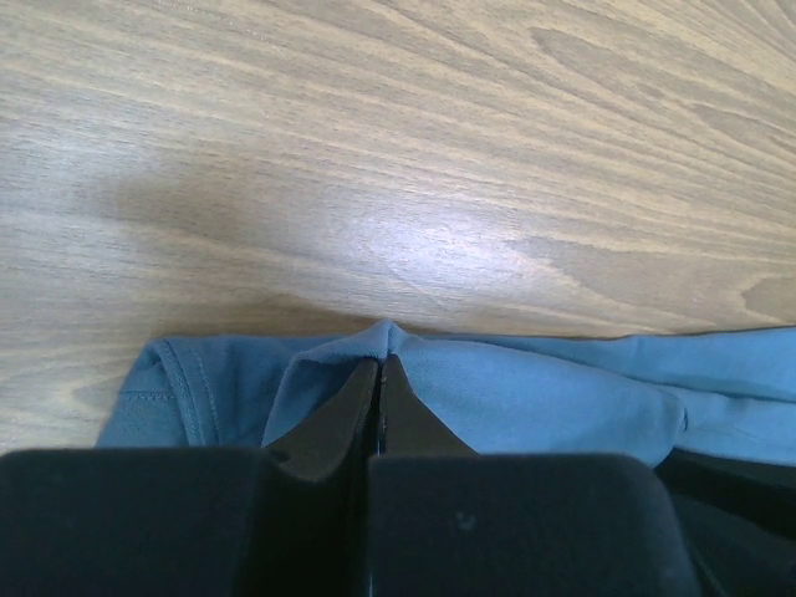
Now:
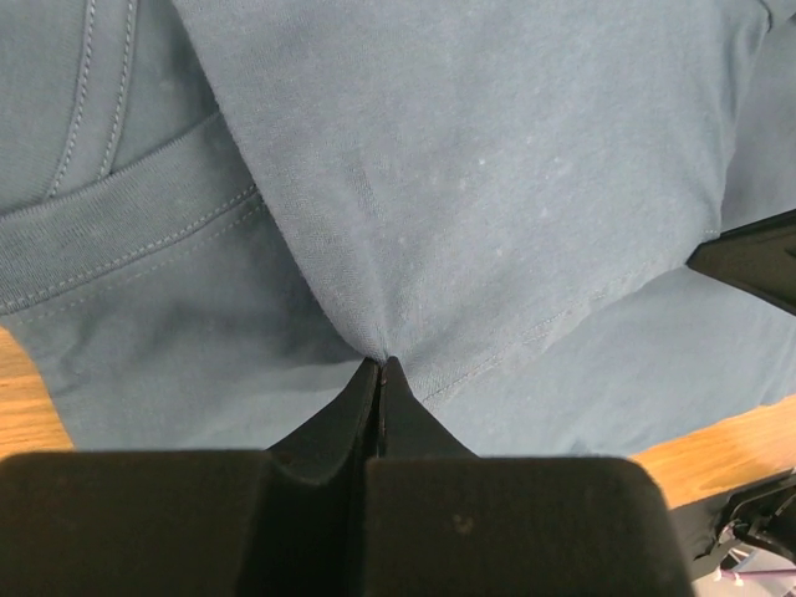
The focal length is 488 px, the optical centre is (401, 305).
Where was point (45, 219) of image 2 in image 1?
out of view
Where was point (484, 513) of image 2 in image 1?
on the gripper
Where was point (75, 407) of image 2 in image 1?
out of view
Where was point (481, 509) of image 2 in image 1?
on the gripper
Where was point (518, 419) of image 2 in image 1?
out of view
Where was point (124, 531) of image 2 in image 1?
on the gripper
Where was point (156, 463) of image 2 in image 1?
on the gripper
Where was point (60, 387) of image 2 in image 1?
out of view
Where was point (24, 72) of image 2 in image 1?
out of view
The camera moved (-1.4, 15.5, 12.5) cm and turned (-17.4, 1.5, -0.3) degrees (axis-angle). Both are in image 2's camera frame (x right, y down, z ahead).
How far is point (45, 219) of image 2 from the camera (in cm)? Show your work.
Same point in image 1: out of view, so can't triangulate
Estimated depth ≈ 12.4 cm
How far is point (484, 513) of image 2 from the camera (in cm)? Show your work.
Same point in image 1: it moves with the camera, so can't triangulate
Estimated depth ≈ 3.1 cm
